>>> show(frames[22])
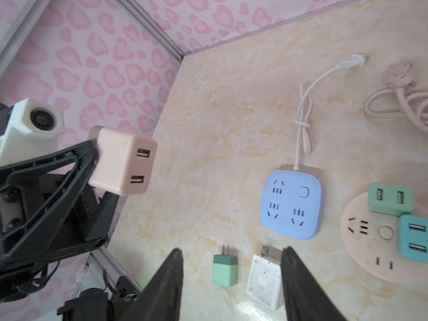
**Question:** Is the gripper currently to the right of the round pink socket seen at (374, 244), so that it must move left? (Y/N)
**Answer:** N

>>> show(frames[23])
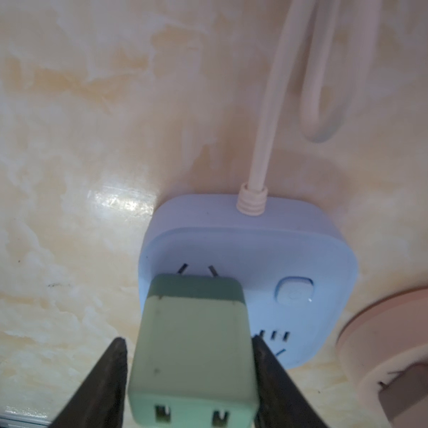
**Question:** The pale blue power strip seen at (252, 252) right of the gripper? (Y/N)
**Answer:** Y

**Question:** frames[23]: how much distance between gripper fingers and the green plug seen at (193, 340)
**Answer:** 1.6 cm

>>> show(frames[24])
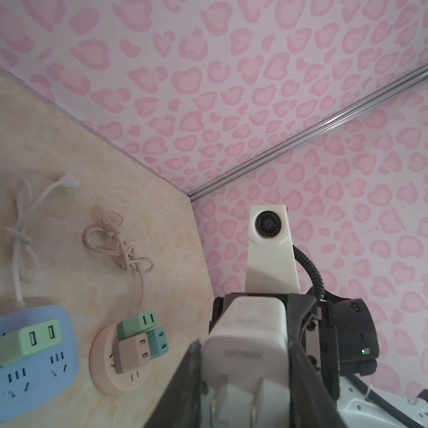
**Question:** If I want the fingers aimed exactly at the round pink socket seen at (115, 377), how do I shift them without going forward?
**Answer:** left: 18.4 cm, down: 26.7 cm

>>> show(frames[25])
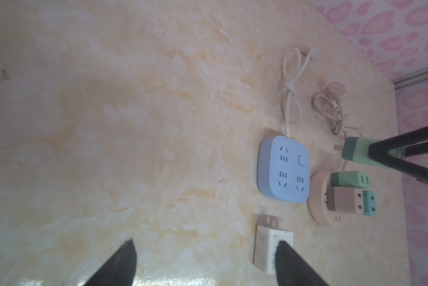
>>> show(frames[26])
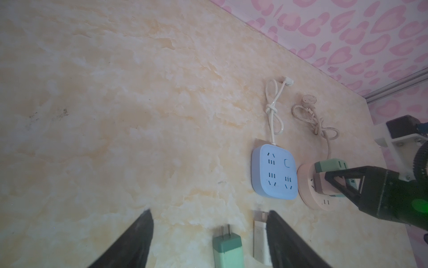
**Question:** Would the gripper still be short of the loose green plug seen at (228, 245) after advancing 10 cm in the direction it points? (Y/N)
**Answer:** N

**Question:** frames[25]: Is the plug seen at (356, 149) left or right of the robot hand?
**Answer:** right

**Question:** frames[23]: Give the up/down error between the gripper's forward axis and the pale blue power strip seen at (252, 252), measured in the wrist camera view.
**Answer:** up: 3.0 cm

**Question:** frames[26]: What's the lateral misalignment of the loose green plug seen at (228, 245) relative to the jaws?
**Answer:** right: 3.2 cm

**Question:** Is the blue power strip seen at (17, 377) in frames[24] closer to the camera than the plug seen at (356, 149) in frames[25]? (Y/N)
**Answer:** N

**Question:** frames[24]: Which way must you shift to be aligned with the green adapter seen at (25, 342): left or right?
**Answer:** left

